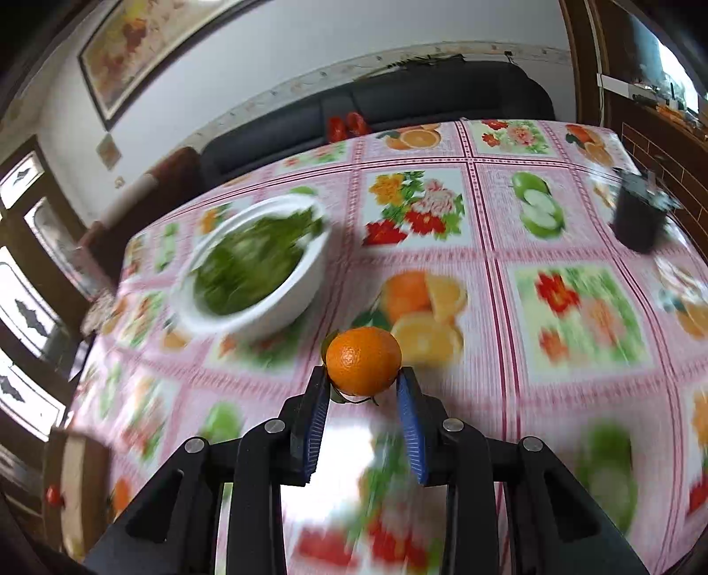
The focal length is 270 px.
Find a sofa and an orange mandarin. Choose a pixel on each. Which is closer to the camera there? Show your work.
Sofa: at (398, 105), depth ≈ 92.5 cm
Orange mandarin: at (362, 362), depth ≈ 11.1 cm
Depths: 11.1 < 92.5
Closer: orange mandarin
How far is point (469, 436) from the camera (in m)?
0.072
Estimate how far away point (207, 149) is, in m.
1.224
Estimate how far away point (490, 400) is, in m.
0.131
